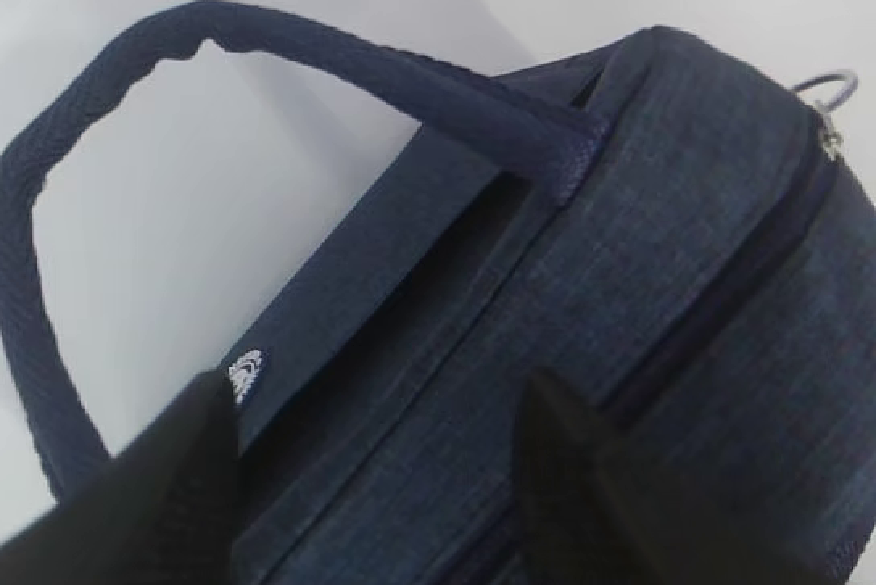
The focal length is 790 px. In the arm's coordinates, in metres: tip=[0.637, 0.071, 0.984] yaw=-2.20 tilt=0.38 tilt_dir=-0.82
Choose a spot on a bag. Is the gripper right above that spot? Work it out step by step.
Bag: pixel (630, 218)
Spot straight below the gripper: (362, 398)
Gap right in the image ≈ 0.049 m
Gap up in the image ≈ 0.036 m
Image right, in the arm's axes = (cos(yaw), sin(yaw)) = (cos(-2.20), sin(-2.20)) = (-0.589, -0.808)
Image up, in the arm's axes = (-sin(yaw), cos(yaw)) = (0.808, -0.589)
Move = gap right · image right + gap up · image up = 0.049 · (-0.589, -0.808) + 0.036 · (0.808, -0.589) = (0.000, -0.061) m
Goal = tip + move = (0.637, 0.071) + (0.000, -0.061) = (0.637, 0.010) m
Distance to move = √(0.000² + (-0.061)²) = 0.061 m
Lined up (within 0.02 m)? 0.061 ≥ 0.02, so no
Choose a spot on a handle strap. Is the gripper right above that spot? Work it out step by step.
Handle strap: pixel (541, 139)
Spot straight below the gripper: (362, 398)
Gap right in the image ≈ 0.033 m
Gap up in the image ≈ 0.050 m
Image right, in the arm's axes = (cos(yaw), sin(yaw)) = (cos(-2.20), sin(-2.20)) = (-0.589, -0.808)
Image up, in the arm's axes = (-sin(yaw), cos(yaw)) = (0.808, -0.589)
Move = gap right · image right + gap up · image up = 0.033 · (-0.589, -0.808) + 0.050 · (0.808, -0.589) = (0.021, -0.056) m
Goal = tip + move = (0.637, 0.071) + (0.021, -0.056) = (0.658, 0.015) m
Distance to move = √(0.021² + (-0.056)²) = 0.060 m
Lined up (within 0.02 m)? 0.060 ≥ 0.02, so no
